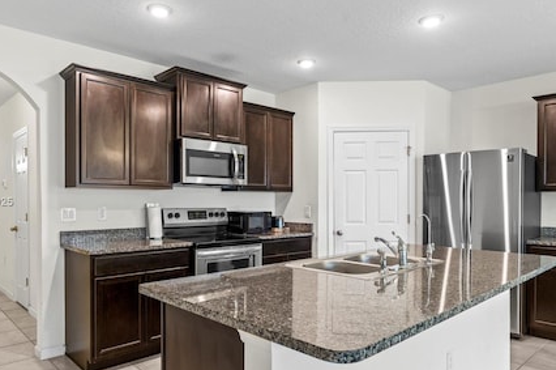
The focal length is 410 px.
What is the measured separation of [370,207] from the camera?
183 inches

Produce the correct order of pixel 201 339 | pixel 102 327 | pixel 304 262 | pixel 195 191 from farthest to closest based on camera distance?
1. pixel 195 191
2. pixel 102 327
3. pixel 304 262
4. pixel 201 339

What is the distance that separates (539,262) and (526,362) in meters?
1.37

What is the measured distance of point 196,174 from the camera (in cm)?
377

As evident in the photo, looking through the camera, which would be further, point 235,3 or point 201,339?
point 235,3

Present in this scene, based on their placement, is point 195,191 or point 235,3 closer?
point 235,3

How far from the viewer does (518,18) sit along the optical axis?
3.05 m

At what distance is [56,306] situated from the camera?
3272 millimetres

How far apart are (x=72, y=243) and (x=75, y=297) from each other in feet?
1.46

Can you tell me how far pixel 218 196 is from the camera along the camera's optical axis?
450 centimetres

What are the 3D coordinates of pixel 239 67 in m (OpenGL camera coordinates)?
(-0.39, 1.15, -4.14)

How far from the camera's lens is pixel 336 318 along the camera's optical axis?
1.22 meters

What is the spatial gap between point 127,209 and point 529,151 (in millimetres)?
4110

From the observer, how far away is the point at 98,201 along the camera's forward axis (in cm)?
353

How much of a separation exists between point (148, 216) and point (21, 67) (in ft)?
5.07

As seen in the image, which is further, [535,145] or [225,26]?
[535,145]

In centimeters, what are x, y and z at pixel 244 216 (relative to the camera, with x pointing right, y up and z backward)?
(-36, -34, -440)

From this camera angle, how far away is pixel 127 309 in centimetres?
306

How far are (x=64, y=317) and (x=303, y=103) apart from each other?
10.8 feet

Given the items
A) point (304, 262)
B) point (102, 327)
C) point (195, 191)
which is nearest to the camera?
point (304, 262)

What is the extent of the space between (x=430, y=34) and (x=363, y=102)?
1385 millimetres

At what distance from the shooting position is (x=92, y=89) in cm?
322

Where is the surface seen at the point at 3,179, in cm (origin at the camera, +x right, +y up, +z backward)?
(-354, 6, -522)
